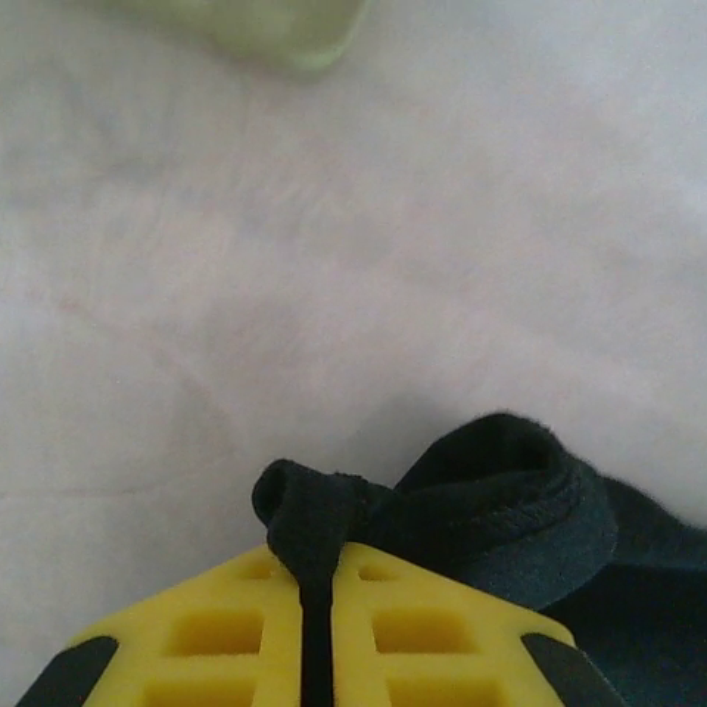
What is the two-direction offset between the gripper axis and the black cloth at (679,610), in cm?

Move the gripper 8.4 cm right and 3.8 cm down.

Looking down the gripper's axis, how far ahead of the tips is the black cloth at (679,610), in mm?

24 mm from the fingertips.

